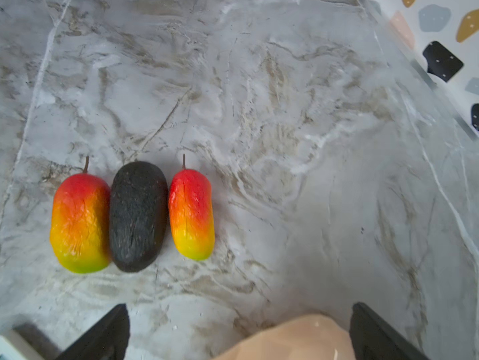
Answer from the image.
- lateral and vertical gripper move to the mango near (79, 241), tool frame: left 12.7 cm, down 3.0 cm
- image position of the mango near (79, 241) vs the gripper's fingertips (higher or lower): higher
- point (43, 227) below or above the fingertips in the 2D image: above
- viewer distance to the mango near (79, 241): 18.0 cm
